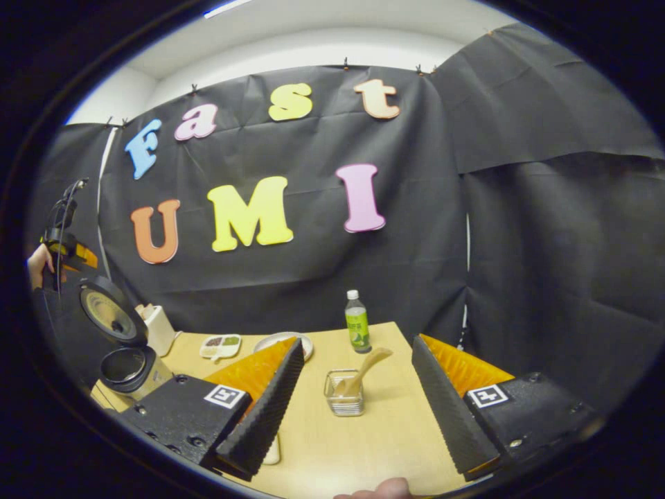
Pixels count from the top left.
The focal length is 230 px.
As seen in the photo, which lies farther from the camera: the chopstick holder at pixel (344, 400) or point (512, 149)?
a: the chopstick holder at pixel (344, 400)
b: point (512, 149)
b
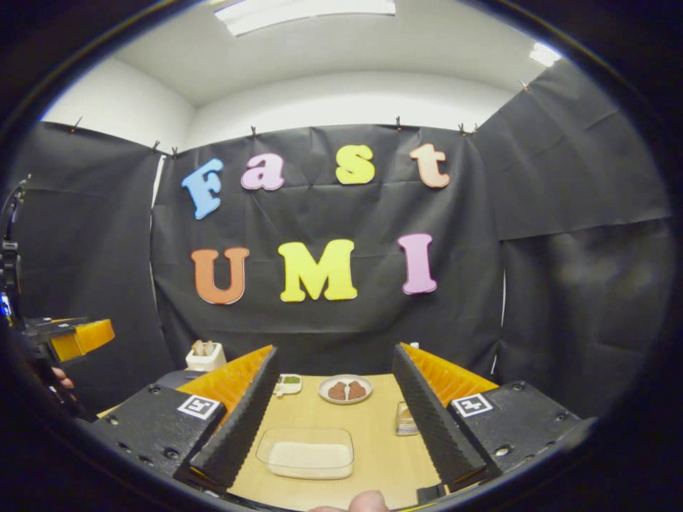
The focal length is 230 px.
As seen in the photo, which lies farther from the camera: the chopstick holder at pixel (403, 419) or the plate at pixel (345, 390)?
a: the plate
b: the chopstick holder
a
